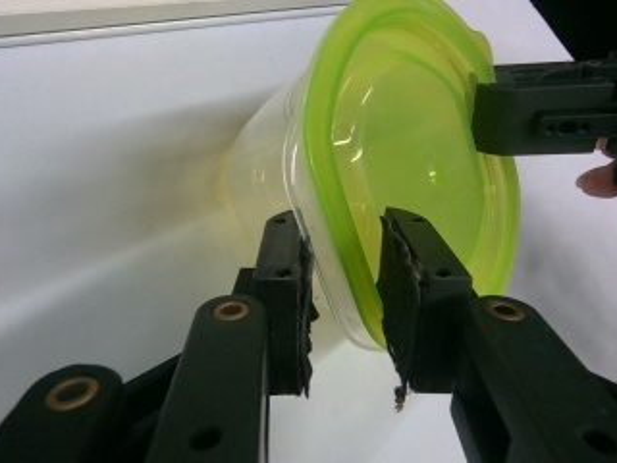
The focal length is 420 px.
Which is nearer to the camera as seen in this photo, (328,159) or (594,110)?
(328,159)

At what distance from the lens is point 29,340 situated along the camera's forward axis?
0.113 metres

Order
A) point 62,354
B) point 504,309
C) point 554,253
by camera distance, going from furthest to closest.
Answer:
point 554,253, point 62,354, point 504,309

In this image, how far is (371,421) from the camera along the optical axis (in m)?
0.155

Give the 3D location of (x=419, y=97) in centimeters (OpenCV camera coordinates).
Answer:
(3.5, -4.2, 13.1)

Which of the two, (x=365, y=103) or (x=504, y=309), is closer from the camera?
(x=504, y=309)

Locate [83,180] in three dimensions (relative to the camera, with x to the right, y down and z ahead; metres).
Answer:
(-0.075, -0.017, 0.138)

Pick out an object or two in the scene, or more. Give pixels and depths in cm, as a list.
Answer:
- lime-green lid [407, 164]: 13.0 cm

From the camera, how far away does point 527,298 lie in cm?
22.9

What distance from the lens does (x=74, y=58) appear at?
6.02 inches

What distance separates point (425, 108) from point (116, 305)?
0.114 m

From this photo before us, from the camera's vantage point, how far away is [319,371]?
0.153 m

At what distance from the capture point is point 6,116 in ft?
0.438

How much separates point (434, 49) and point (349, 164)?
48mm

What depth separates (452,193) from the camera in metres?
0.144

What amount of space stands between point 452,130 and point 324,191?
2.56 inches

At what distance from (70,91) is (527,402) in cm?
16.4

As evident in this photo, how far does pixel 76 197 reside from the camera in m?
0.134
